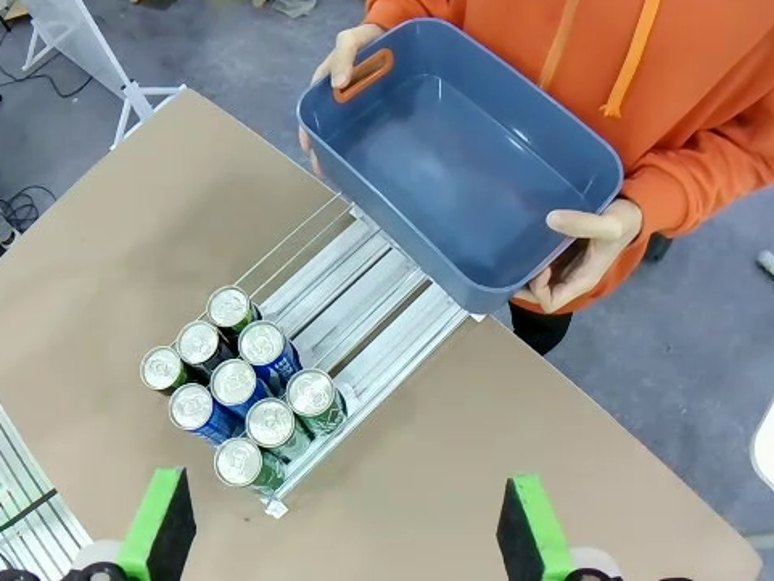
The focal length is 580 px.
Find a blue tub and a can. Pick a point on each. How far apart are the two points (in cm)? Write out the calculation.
Blue tub: at (446, 145), depth ≈ 60.6 cm
Can: at (243, 464), depth ≈ 57.8 cm
Gap across the image ≈ 40.2 cm
Depth gap = 60.6 - 57.8 = 2.8 cm
Straight-line distance = √(gap across the image² + depth gap²) = √(40.2² + 2.8²) = 40.3 cm
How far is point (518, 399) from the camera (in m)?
0.707
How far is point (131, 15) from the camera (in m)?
2.393
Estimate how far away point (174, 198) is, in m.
0.884
